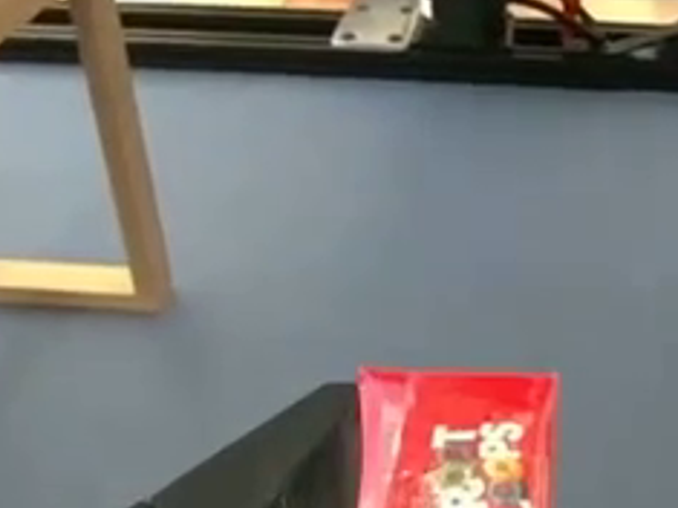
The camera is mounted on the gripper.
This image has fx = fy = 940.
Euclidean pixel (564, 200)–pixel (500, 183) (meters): 0.04
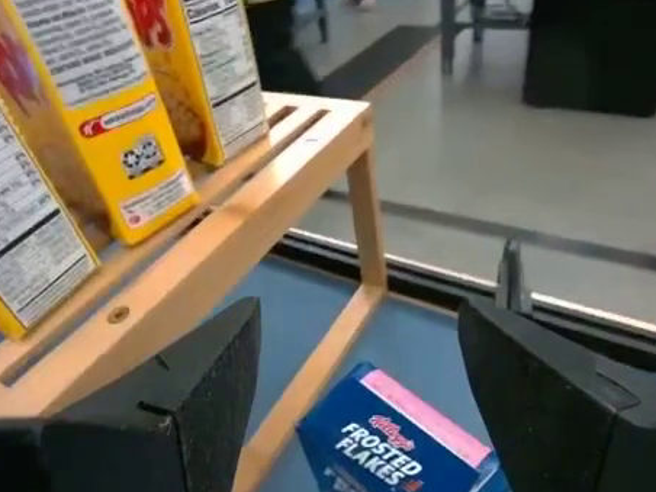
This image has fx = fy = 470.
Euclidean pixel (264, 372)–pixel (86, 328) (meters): 0.19
